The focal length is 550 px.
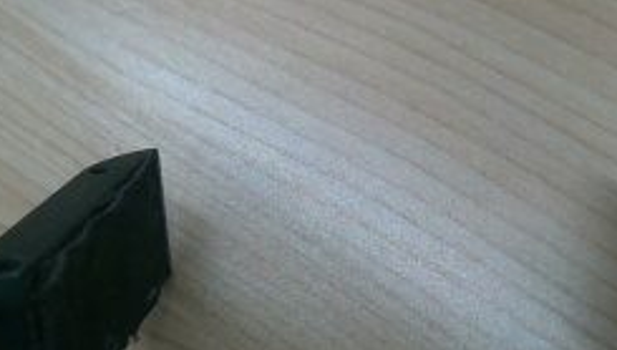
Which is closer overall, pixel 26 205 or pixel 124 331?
pixel 124 331

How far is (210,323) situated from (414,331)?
0.118 ft

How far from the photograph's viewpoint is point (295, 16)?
0.389 feet

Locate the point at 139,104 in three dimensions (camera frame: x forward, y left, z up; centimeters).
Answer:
(11.6, 3.5, 1.5)

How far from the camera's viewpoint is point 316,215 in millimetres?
104

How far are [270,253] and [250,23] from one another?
5.0 cm

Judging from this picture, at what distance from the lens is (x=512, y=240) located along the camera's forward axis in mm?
100

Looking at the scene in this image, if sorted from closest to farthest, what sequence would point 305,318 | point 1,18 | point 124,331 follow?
point 124,331, point 305,318, point 1,18

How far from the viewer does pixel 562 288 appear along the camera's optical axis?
94 millimetres

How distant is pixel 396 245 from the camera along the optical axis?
0.102m

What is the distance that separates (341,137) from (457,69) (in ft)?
0.093

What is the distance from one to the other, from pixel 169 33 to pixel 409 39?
52 mm

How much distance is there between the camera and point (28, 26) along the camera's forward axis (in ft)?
0.409

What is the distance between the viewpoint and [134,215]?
7.9 centimetres

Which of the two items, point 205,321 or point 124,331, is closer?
point 124,331

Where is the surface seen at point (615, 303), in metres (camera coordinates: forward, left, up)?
(0.095, -0.055, -0.023)

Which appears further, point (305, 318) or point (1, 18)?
point (1, 18)

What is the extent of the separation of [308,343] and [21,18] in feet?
0.312

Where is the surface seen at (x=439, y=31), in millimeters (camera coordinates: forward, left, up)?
(114, -28, 31)

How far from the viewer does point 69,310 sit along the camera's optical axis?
0.066 m

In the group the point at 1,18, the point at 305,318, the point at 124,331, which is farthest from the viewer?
the point at 1,18

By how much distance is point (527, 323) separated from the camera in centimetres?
9.4
